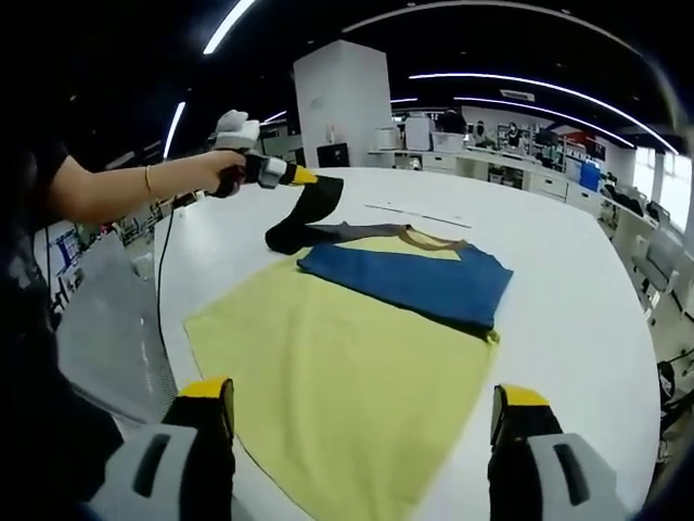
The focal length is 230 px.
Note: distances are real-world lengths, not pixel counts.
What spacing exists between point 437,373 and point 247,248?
0.45 meters

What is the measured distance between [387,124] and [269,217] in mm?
3135

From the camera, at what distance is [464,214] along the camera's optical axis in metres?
0.52

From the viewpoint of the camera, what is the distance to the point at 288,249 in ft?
1.40

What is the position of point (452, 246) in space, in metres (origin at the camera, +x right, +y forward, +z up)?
(0.164, 0.377, 0.056)

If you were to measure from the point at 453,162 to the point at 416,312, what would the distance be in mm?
2254

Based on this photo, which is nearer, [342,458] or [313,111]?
[342,458]

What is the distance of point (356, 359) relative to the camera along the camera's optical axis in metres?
0.22

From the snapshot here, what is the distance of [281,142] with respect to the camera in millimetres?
5134

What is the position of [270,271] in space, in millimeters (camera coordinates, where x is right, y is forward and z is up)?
(-150, 368, 12)

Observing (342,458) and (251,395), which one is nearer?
(342,458)

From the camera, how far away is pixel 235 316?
0.931 ft

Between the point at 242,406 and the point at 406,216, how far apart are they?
0.50 metres

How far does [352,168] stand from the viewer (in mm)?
1256

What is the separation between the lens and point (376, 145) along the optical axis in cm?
245.8

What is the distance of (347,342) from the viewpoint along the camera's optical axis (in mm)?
237

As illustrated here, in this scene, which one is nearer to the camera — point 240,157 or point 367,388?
point 367,388

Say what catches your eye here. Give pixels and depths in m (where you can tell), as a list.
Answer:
- shirt (347,369): 0.210 m
- tabletop (565,233)
- black sleeve (299,223): 0.418 m
